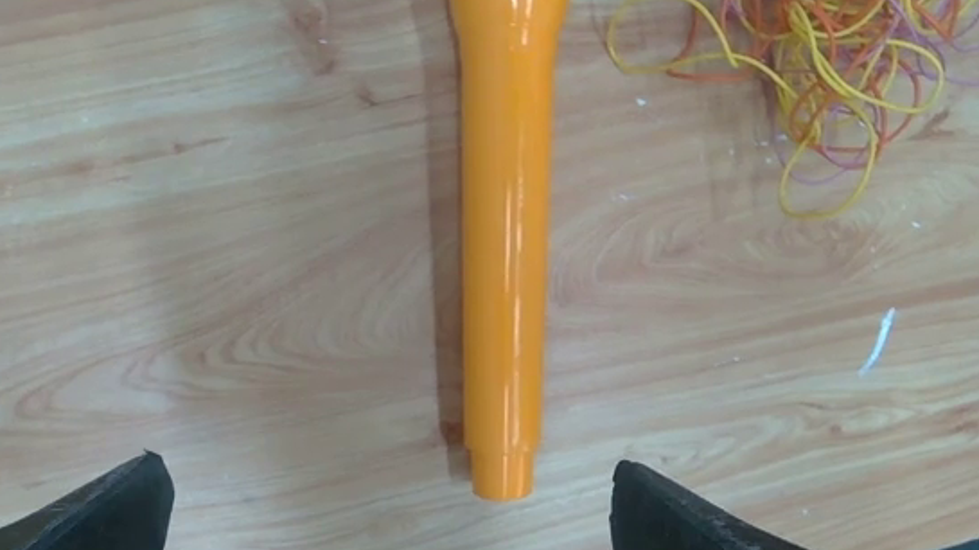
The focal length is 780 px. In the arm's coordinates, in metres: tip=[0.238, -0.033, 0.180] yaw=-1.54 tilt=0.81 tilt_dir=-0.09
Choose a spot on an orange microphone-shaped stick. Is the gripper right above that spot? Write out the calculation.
Orange microphone-shaped stick: at (503, 266)
Going straight down, the gripper lands at: (328, 386)
Offset right in the image ≈ 0.064 m
Offset up in the image ≈ 0.049 m
Image right, in the arm's axes = (cos(yaw), sin(yaw)) = (cos(-1.54), sin(-1.54)) = (0.031, -1.000)
Image up, in the arm's axes = (-sin(yaw), cos(yaw)) = (1.000, 0.031)
Move = offset right × image right + offset up × image up = 0.064 × (0.031, -1.000) + 0.049 × (1.000, 0.031) = (0.051, -0.062) m
New position = tip + move = (0.238, -0.033) + (0.051, -0.062) = (0.289, -0.095) m
Distance to move = √(0.051² + (-0.062)²) = 0.080 m
Lined up (within 0.02 m)? 0.080 ≥ 0.02, so no
